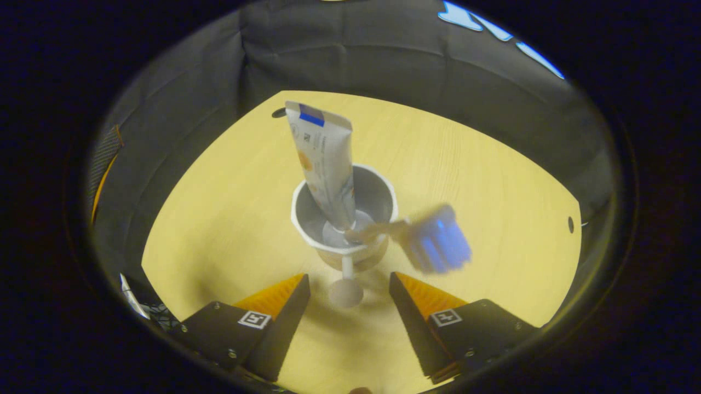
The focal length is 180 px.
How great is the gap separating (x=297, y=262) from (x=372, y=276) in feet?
0.319

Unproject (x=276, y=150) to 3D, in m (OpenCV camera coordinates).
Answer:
(-0.146, -0.112, 0.303)

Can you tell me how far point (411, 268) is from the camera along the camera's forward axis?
0.650ft

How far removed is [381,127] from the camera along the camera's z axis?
317 mm

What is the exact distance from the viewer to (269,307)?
0.083 m

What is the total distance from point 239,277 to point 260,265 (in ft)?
0.159

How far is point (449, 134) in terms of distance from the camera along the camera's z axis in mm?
302

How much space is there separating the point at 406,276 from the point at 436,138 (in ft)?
0.963

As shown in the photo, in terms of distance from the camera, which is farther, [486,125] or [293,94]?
[293,94]

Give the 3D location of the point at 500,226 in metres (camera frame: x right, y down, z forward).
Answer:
(0.238, 0.044, 0.205)

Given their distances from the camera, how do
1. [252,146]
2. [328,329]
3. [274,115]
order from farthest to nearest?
[274,115] > [252,146] > [328,329]

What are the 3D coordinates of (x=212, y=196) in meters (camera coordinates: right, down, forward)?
(-0.271, -0.012, 0.263)

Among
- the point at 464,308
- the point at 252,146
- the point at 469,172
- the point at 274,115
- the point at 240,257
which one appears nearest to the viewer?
the point at 464,308

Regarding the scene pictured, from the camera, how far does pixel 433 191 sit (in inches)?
9.61

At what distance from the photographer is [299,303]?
0.117 metres

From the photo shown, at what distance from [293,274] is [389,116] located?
1.239 feet

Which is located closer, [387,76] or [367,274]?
[367,274]

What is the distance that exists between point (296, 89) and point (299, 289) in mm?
768

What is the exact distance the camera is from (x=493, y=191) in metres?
0.234

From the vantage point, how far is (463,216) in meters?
0.222

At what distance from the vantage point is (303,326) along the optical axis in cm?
16.6

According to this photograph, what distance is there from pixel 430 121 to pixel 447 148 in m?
0.095

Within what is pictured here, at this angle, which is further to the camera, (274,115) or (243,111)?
(243,111)
